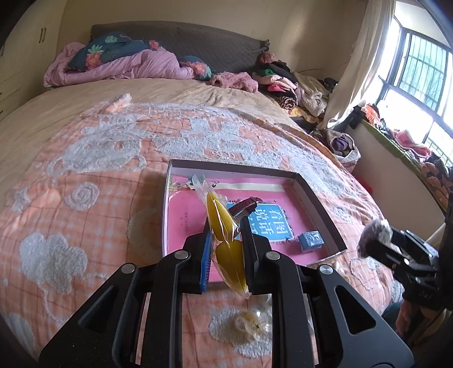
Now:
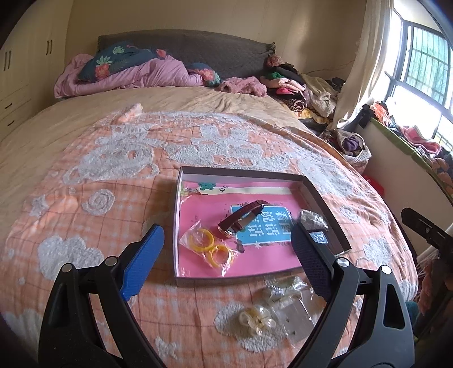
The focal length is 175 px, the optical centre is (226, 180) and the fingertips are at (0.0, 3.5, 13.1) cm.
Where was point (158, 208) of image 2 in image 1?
[145, 203]
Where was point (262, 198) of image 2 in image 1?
[255, 195]
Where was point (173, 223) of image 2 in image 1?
[162, 220]
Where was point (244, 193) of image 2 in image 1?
[236, 189]
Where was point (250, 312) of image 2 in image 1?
[246, 316]
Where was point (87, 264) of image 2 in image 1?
[70, 265]
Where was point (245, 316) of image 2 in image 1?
[241, 321]
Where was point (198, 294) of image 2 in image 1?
[190, 299]
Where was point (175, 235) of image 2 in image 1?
[164, 233]
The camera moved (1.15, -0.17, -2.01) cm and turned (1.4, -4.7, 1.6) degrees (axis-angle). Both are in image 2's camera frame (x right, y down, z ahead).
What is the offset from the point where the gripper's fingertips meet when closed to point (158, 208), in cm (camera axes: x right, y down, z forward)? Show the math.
Match in image 1: (145, 203)
Lens distortion: small
With the camera's turn undone = (145, 203) rotated by (-1.4, 4.7, -1.6) degrees = (162, 209)
Parallax in x = 162 - 158 = 4 px, too small to triangulate
Depth by eye: about 29.1 cm
Right of the camera: about -12.1 cm
Down from the camera: about 5.0 cm
Offset = (right, down, depth) - fingertips = (-12.1, 5.0, 29.1) - (0.0, 3.5, 13.1) = (-12.1, 1.5, 16.0) cm
Is that point where the fingertips would close? no
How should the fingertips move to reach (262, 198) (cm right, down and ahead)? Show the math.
Match in image 1: (255, 195)
Lens distortion: small
With the camera's turn undone = (255, 195) rotated by (-1.4, 4.7, -1.6) degrees = (271, 199)
Parallax in x = 271 - 262 = 9 px, too small to triangulate
Depth by eye: about 36.5 cm
Right of the camera: about 7.8 cm
Down from the camera: about 3.8 cm
Offset = (right, down, depth) - fingertips = (7.8, 3.8, 36.5) - (0.0, 3.5, 13.1) = (7.8, 0.3, 23.4) cm
Is that point where the fingertips would close? no
